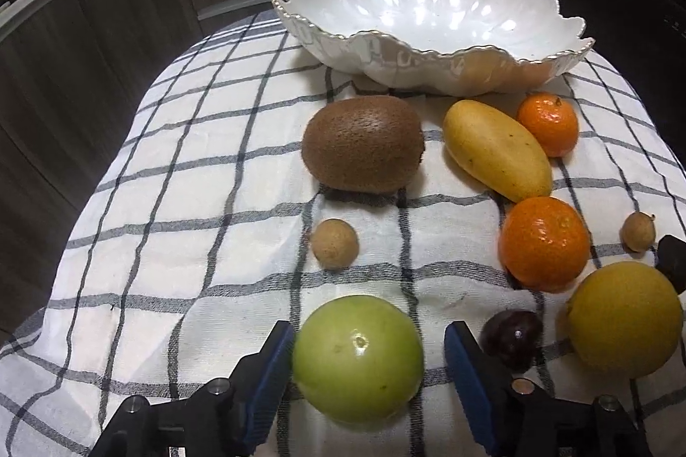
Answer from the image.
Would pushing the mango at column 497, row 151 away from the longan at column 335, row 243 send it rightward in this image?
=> yes
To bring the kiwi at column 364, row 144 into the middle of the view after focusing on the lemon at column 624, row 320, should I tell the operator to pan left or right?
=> left
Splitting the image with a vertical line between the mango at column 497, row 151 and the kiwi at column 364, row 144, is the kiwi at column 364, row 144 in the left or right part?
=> left
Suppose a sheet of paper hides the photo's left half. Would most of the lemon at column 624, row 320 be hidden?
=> no
